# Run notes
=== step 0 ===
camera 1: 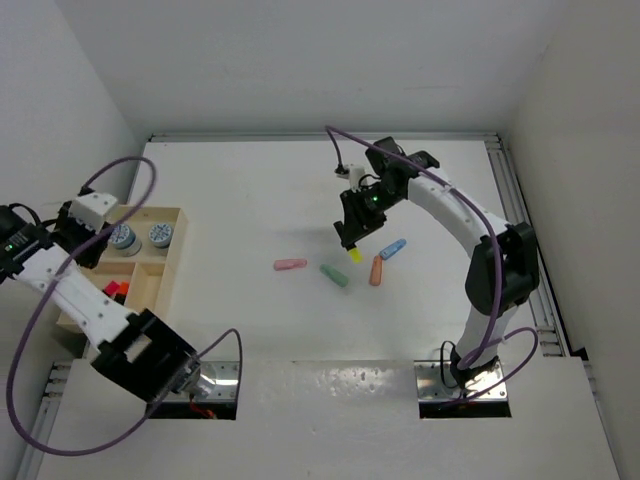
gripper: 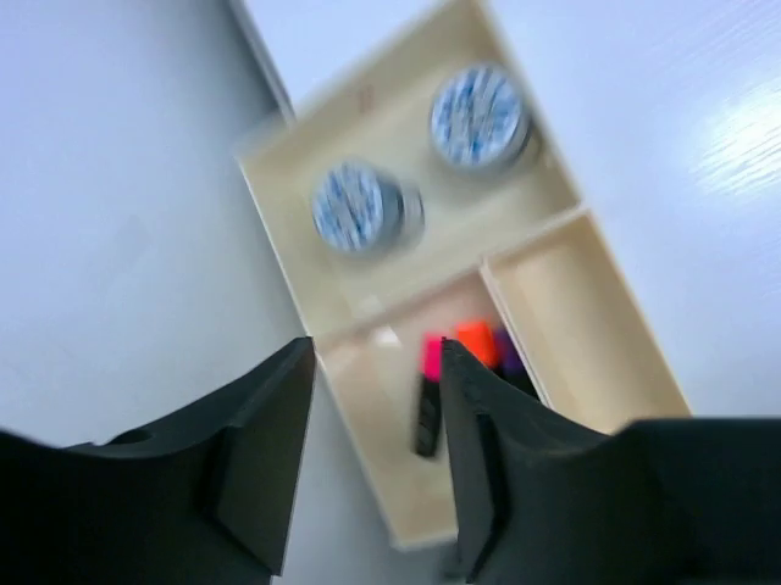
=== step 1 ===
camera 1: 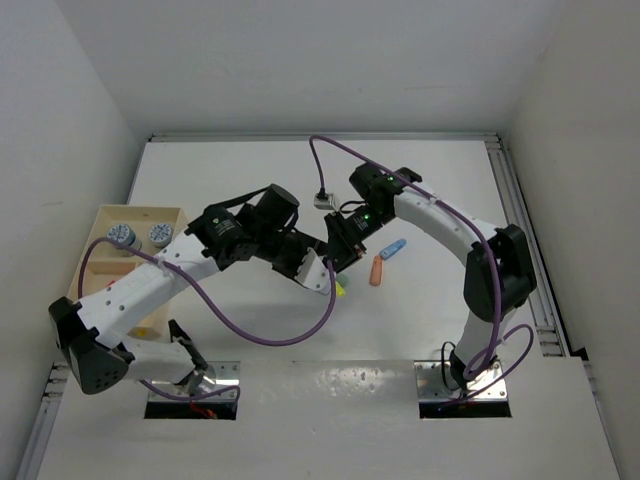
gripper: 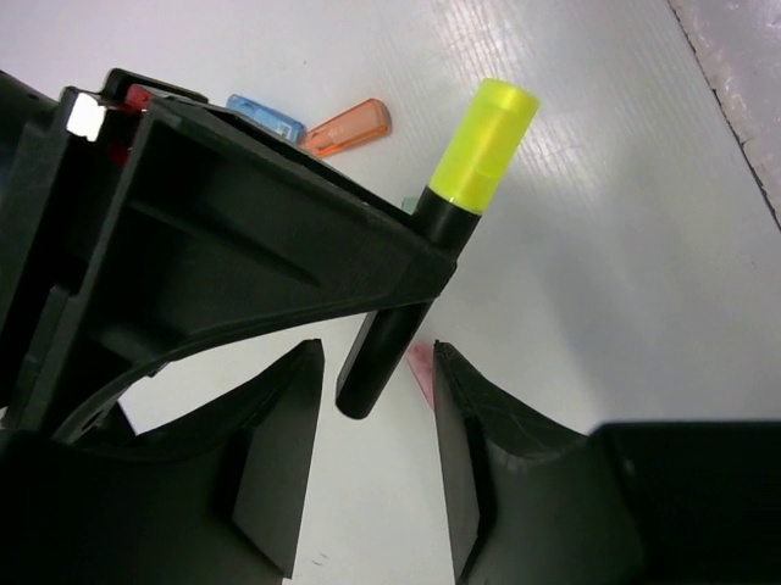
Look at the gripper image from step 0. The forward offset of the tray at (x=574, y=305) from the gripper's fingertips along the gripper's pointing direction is 14 centimetres.
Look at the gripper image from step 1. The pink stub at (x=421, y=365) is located 25 centimetres from the end effector's fingertips.
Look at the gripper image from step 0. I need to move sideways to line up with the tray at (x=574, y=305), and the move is 14 centimetres right.
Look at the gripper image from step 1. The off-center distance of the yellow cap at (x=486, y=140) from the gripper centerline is 3 centimetres right.
